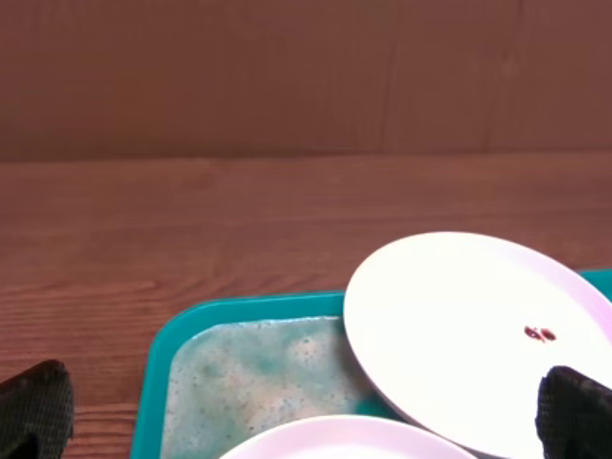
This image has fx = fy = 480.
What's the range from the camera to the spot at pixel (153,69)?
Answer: 55.5 cm.
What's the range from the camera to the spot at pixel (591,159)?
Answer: 62.7 cm.
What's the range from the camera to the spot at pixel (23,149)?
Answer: 60.1 cm.
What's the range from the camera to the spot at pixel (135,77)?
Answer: 56.0 cm.
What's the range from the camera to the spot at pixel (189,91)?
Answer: 57.3 cm.
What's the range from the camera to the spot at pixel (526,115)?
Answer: 61.7 cm.
